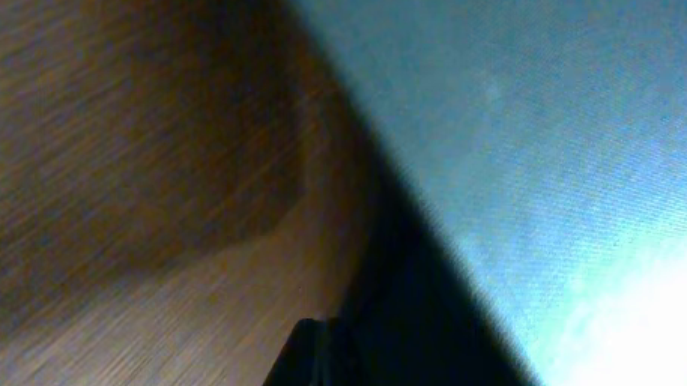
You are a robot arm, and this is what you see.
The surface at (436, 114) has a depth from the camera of 75 millimetres.
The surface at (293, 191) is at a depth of 112 millimetres.
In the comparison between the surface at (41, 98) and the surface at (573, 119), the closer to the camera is the surface at (41, 98).
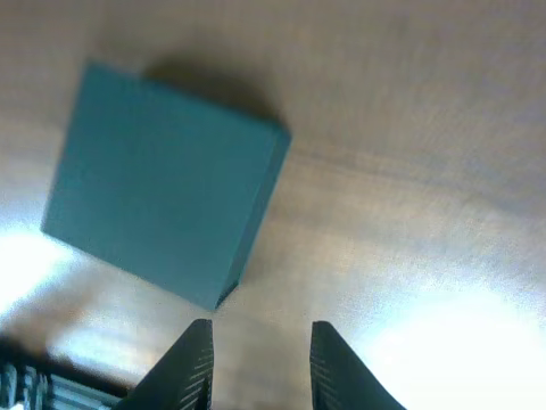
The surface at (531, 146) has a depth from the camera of 357 millimetres.
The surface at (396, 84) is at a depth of 374 millimetres.
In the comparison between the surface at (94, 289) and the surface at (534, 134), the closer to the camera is the surface at (534, 134).
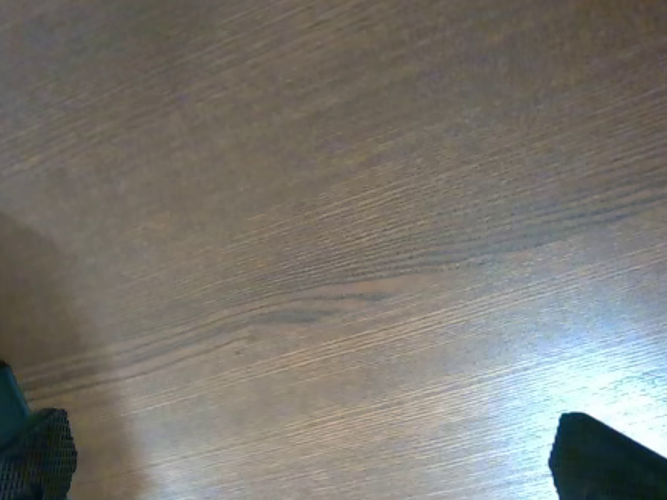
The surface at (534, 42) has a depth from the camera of 317 millimetres.
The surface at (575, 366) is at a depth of 334 millimetres.
